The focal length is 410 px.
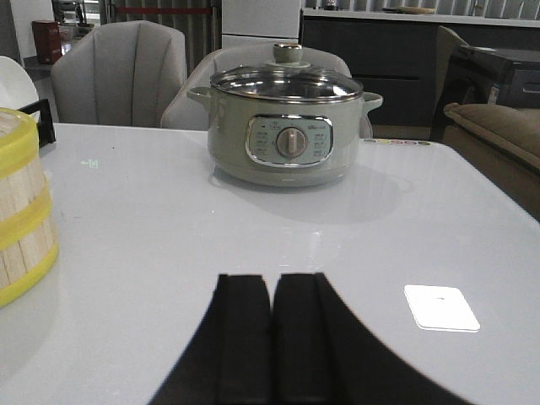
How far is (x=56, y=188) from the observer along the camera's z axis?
0.59 m

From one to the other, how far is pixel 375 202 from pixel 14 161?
447 millimetres

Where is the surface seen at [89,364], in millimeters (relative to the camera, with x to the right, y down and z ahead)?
(-135, 130, 317)

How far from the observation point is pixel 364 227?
53.3 cm

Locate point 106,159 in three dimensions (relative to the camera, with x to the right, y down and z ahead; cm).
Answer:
(-27.1, -5.7, 70.5)

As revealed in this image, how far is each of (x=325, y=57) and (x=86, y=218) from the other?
70.8cm

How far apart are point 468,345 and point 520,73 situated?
64.61 inches

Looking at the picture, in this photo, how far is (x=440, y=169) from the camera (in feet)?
2.44

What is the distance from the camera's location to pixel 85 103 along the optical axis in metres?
1.52

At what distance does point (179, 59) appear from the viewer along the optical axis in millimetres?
1408

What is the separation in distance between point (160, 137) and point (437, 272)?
57.6 cm

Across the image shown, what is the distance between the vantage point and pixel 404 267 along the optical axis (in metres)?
0.46

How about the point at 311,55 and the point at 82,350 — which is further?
the point at 311,55

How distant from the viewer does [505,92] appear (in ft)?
5.49

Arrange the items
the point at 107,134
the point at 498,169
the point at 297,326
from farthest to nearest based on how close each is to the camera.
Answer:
the point at 498,169 → the point at 107,134 → the point at 297,326

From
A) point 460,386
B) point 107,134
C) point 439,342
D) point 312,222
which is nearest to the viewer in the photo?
point 460,386

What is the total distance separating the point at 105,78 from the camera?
1506 millimetres

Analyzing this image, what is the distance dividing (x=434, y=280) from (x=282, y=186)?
9.80 inches

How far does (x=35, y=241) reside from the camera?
0.40 m

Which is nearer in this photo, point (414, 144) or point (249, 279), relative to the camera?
point (249, 279)

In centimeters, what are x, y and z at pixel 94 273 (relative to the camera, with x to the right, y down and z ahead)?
(-17.3, 8.1, 41.9)

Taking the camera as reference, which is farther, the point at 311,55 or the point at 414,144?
the point at 311,55

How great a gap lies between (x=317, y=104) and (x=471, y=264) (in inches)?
10.64
